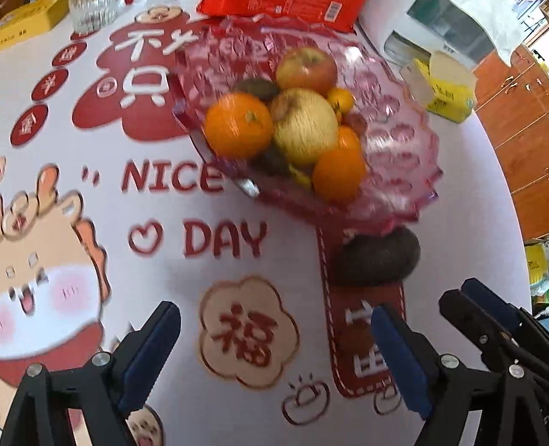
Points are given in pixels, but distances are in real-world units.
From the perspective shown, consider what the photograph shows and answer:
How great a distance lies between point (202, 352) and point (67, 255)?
13.8 cm

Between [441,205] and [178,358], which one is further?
[441,205]

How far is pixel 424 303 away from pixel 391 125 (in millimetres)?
208

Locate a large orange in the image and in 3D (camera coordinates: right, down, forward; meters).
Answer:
[239, 125], at (-0.021, -0.057, 0.148)

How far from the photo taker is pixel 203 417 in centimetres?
15.9

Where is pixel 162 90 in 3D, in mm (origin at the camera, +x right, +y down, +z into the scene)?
(-121, -147, 247)

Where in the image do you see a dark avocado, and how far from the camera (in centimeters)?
(376,257), 19.9 centimeters

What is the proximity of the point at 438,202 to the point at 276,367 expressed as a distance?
293 millimetres

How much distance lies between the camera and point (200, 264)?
20.1 cm

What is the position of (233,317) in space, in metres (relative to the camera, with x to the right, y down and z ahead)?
(-0.032, 0.073, 0.195)

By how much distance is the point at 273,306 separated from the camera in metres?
0.207

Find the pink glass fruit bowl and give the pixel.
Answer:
(399, 158)

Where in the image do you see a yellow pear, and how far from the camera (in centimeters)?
[305,125], 19.5 centimeters

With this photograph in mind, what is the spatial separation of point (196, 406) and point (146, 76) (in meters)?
0.335

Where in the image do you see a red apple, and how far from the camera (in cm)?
(307, 69), 23.3 cm

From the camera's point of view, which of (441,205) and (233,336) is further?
(441,205)

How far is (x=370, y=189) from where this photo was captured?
23.4 cm

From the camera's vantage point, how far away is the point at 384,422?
194 mm

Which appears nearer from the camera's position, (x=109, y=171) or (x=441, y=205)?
(x=109, y=171)

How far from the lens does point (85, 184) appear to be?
0.191m

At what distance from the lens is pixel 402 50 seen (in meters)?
0.378

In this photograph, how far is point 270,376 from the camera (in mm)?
186
